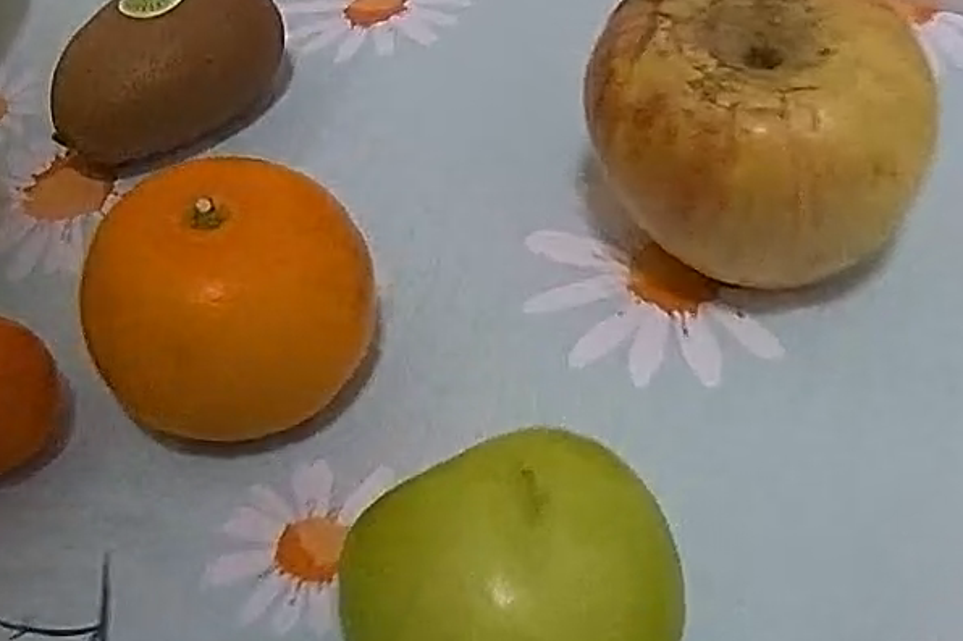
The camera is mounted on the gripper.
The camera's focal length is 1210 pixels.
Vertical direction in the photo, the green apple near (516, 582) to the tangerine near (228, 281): up.
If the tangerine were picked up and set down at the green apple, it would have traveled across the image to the right.
